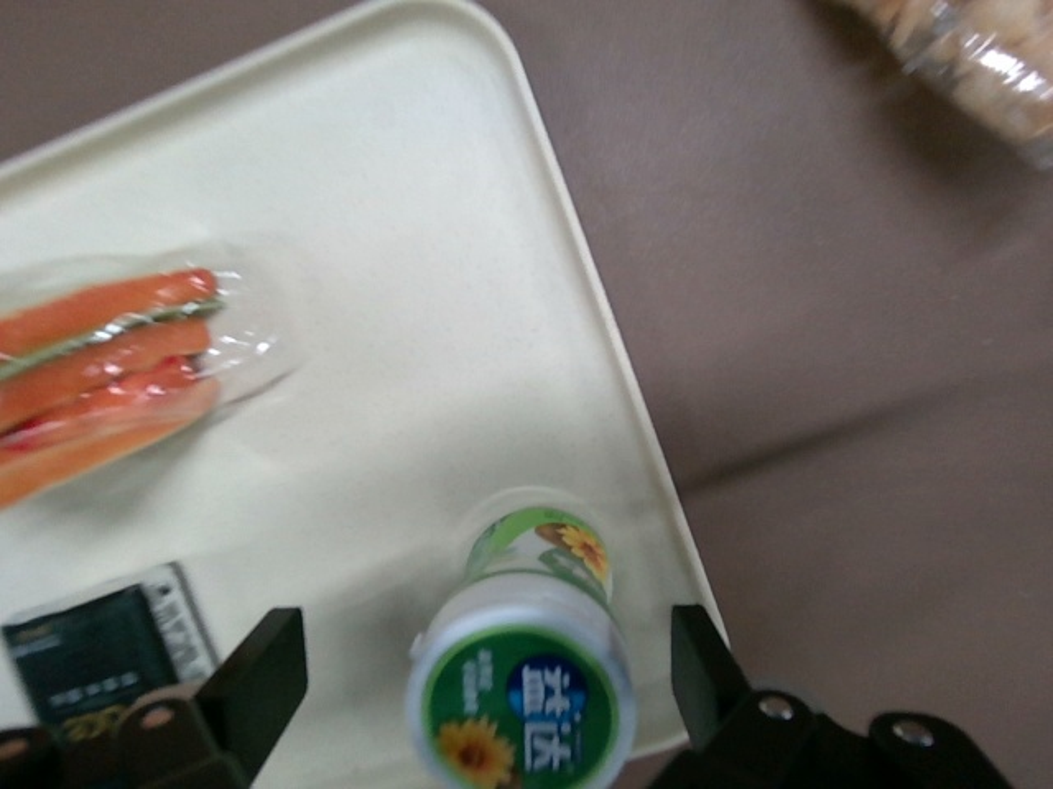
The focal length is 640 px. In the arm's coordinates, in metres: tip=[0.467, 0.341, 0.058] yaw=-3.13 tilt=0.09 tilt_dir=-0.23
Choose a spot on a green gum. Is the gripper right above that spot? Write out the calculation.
Green gum: pixel (524, 701)
Where the gripper would land: (494, 613)
Error right in the image ≈ 0.009 m
Error up in the image ≈ -0.015 m
Image right, in the arm's axes = (cos(yaw), sin(yaw)) = (cos(-3.13), sin(-3.13)) = (-1.000, -0.012)
Image up, in the arm's axes = (-sin(yaw), cos(yaw)) = (0.012, -1.000)
Move = error right × image right + error up × image up = 0.009 × (-1.000, -0.012) + (-0.015) × (0.012, -1.000) = (-0.009, 0.015) m
New position = tip + move = (0.467, 0.341) + (-0.009, 0.015) = (0.458, 0.356) m
Length of the move = √((-0.009)² + 0.015²) = 0.017 m
Lined up (within 0.02 m)? 0.017 < 0.02, so yes
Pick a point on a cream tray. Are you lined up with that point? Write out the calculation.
Cream tray: pixel (410, 247)
Where the gripper would land: (494, 613)
Error right in the image ≈ -0.037 m
Error up in the image ≈ 0.098 m
Image right, in the arm's axes = (cos(yaw), sin(yaw)) = (cos(-3.13), sin(-3.13)) = (-1.000, -0.012)
Image up, in the arm's axes = (-sin(yaw), cos(yaw)) = (0.012, -1.000)
Move = error right × image right + error up × image up = -0.037 × (-1.000, -0.012) + 0.098 × (0.012, -1.000) = (0.038, -0.098) m
New position = tip + move = (0.467, 0.341) + (0.038, -0.098) = (0.505, 0.243) m
Length of the move = √(0.038² + (-0.098)²) = 0.105 m
Lined up (within 0.02 m)? 0.105 ≥ 0.02, so no
